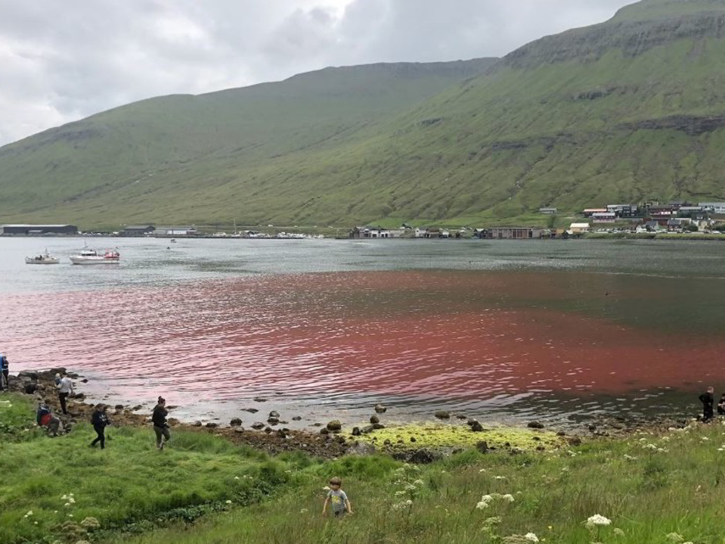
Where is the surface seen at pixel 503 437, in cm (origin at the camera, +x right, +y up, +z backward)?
(716, -840, -3099)

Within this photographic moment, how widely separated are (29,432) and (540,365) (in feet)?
112

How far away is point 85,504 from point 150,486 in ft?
7.01

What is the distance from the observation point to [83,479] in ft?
65.9

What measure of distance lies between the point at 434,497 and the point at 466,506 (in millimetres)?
2012

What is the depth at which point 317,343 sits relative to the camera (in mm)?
55405

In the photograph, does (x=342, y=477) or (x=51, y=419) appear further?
(x=51, y=419)

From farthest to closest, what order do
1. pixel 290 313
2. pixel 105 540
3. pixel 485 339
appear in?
pixel 290 313, pixel 485 339, pixel 105 540

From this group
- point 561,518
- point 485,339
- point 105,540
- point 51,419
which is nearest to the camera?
point 561,518

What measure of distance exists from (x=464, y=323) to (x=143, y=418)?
3784cm

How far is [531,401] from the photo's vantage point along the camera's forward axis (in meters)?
37.9

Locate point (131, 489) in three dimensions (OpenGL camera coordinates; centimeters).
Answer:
(-726, -684, -1945)

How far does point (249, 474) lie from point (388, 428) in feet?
40.8

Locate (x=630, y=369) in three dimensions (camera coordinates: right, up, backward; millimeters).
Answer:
(19608, -7164, -44689)

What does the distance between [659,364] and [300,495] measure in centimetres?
3609

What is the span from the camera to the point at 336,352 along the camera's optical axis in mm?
51909

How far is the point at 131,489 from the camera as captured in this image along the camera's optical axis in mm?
19447

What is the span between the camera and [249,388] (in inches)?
1637

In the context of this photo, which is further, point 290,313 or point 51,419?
point 290,313

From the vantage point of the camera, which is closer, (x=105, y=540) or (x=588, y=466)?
(x=105, y=540)

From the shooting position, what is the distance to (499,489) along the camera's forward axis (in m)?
17.9

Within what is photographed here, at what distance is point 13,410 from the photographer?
97.3 ft

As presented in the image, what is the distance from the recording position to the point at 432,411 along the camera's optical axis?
118 ft
